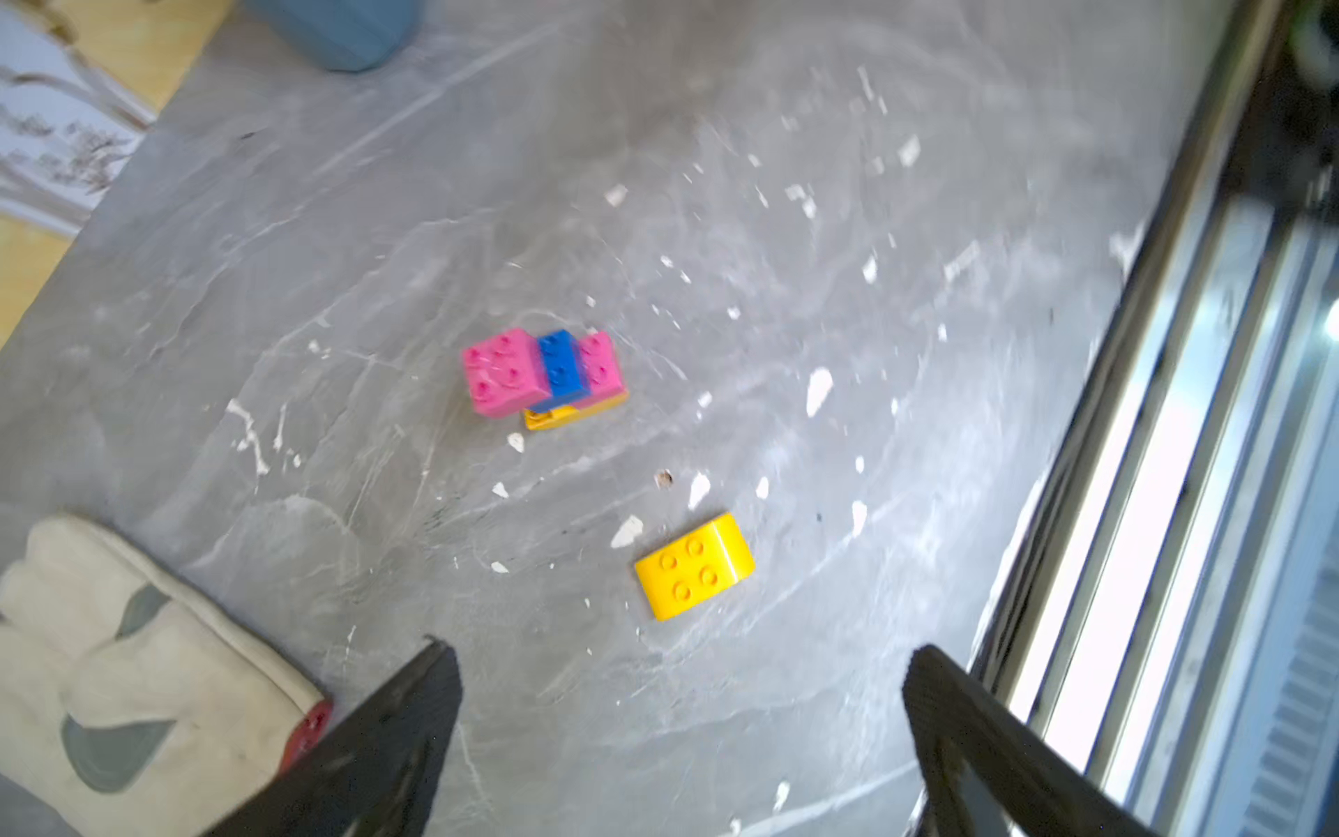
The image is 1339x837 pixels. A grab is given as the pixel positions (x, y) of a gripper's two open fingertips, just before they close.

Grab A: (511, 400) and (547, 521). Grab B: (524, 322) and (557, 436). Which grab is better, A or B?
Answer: B

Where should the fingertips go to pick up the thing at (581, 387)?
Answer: [[514, 318], [574, 438]]

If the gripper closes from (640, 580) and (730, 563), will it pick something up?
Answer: No

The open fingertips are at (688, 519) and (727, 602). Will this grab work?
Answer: Yes

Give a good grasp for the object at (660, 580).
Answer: [[674, 518], [717, 615]]

